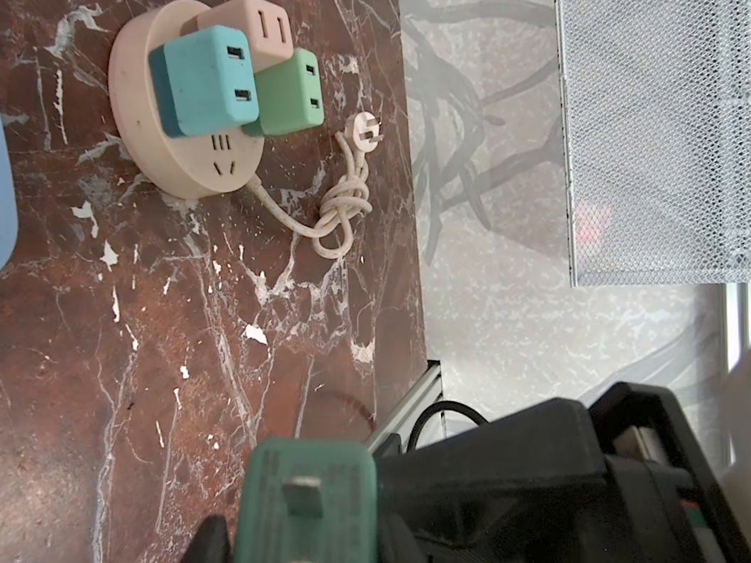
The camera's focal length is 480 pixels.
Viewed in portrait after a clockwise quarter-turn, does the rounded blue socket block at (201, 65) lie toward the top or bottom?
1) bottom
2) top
2
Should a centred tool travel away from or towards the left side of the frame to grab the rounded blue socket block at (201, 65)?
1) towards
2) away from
1
